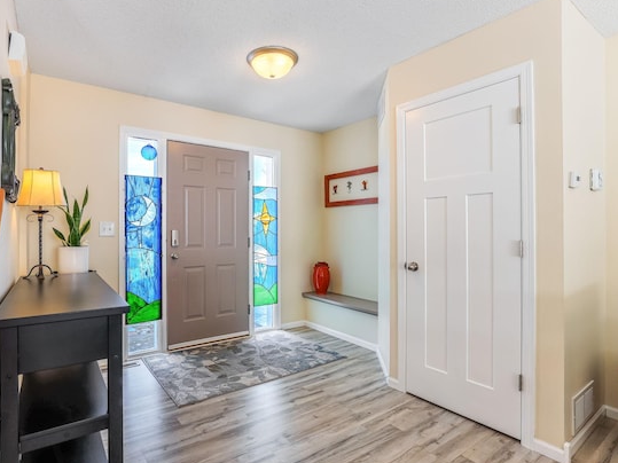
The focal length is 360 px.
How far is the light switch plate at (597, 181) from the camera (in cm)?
206.8
